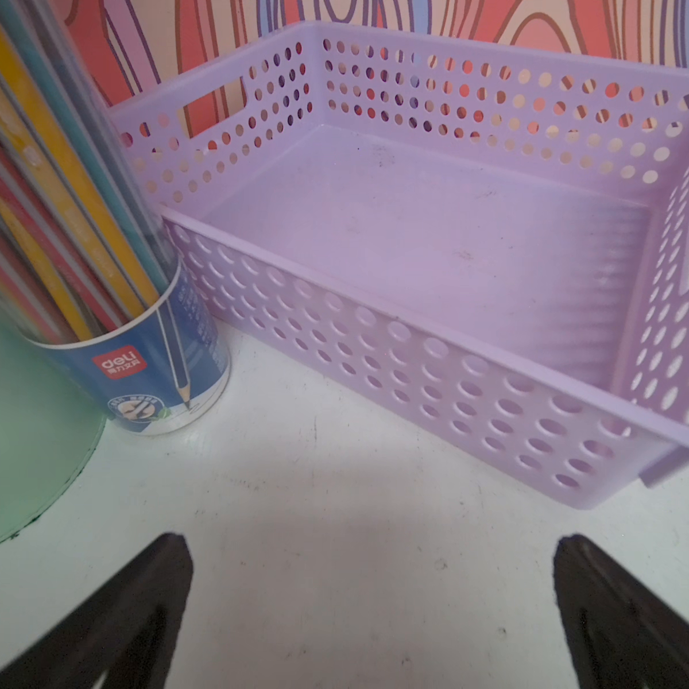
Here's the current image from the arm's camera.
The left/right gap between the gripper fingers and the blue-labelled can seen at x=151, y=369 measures 9.2 cm to the left.
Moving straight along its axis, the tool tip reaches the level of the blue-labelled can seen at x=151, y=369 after 7.7 cm.
